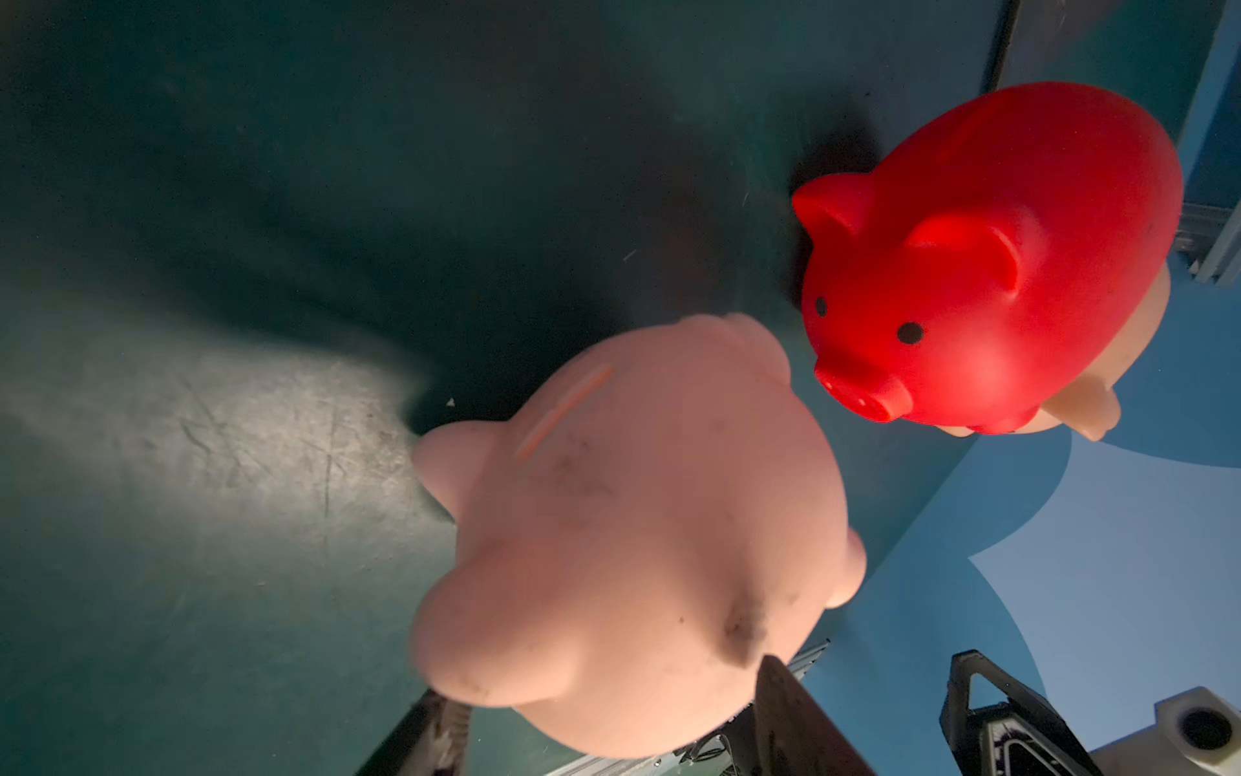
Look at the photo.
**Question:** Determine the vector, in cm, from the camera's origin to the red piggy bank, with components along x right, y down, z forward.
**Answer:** (10.8, -3.9, 12.4)

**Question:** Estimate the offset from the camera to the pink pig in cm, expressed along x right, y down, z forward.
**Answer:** (1.0, 3.0, 9.2)

